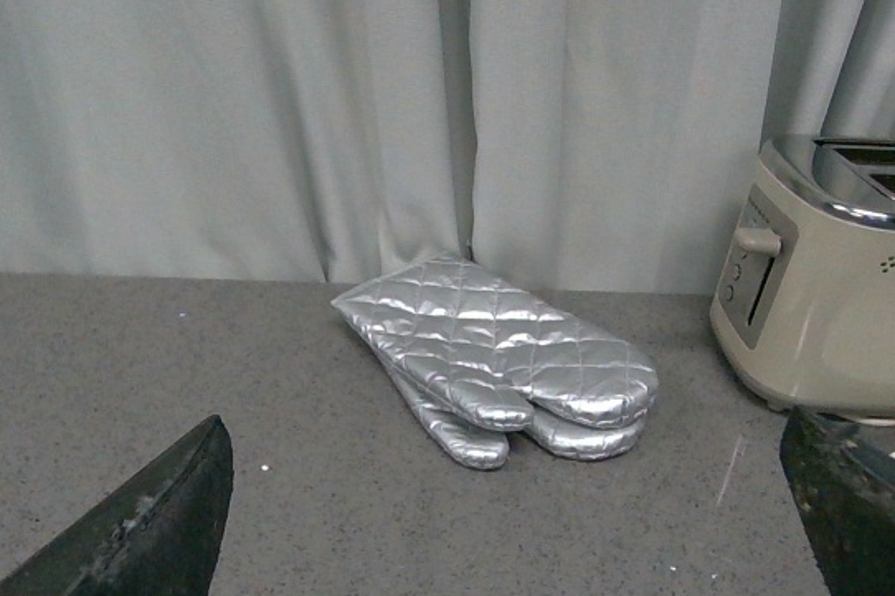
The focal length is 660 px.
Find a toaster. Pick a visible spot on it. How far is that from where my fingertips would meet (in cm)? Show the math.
Where the fingertips would meet: at (503, 429), depth ≈ 10.2 cm
Toaster: at (839, 307), depth ≈ 47.2 cm
Forward = object depth − fingertip depth = 47.2 − 10.2 = 37.0 cm
Right of the fingertips ≈ 28.1 cm
Down from the fingertips ≈ -2.0 cm
Distance = √(forward² + right² + down²) = √(37.0² + 28.1² + (-2.0)²) = 46.5 cm
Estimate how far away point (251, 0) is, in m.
0.551
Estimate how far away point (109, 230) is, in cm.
67.7
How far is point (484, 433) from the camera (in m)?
0.487
